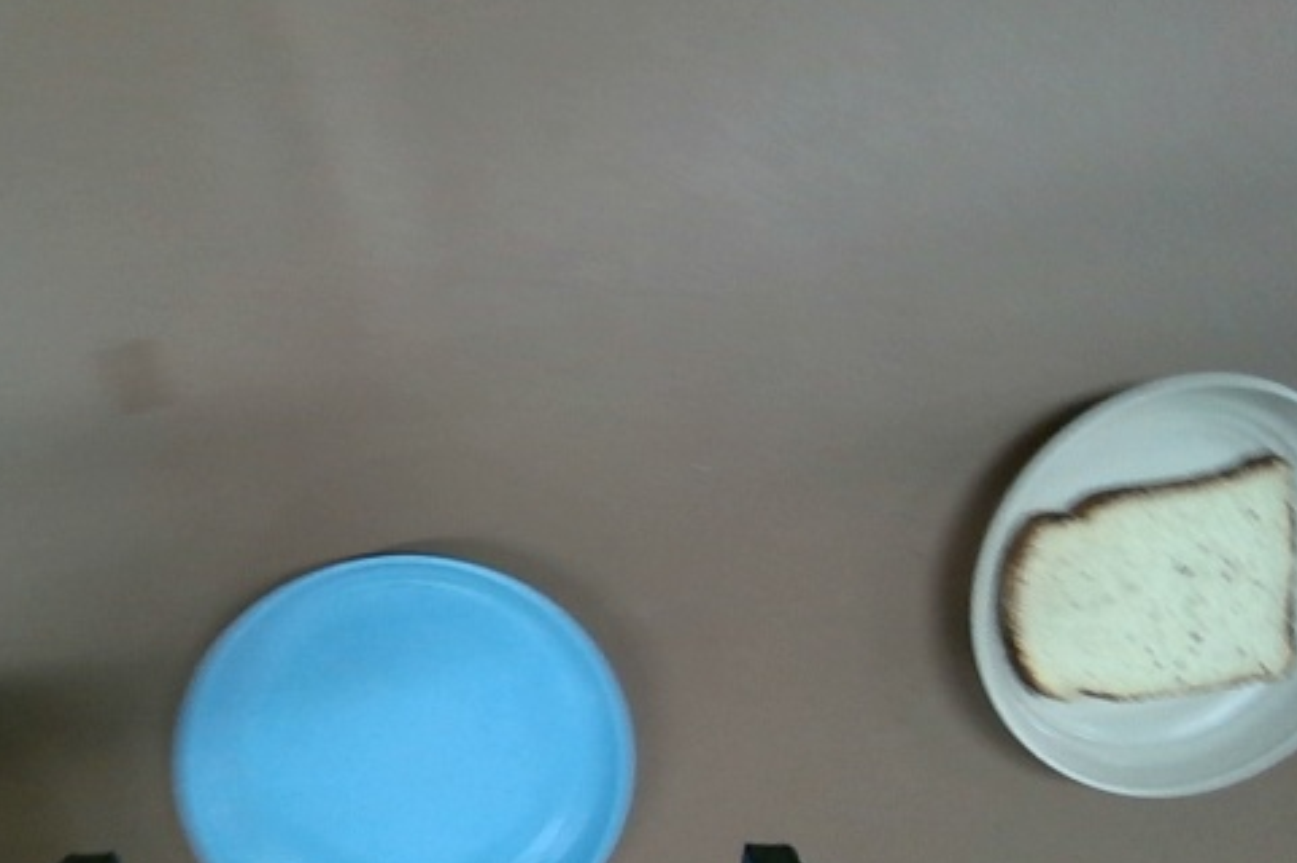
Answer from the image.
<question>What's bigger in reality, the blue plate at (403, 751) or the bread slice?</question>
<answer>the blue plate</answer>
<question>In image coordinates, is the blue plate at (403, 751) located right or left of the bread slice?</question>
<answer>left</answer>
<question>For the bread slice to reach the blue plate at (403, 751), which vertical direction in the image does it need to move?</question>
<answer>down</answer>
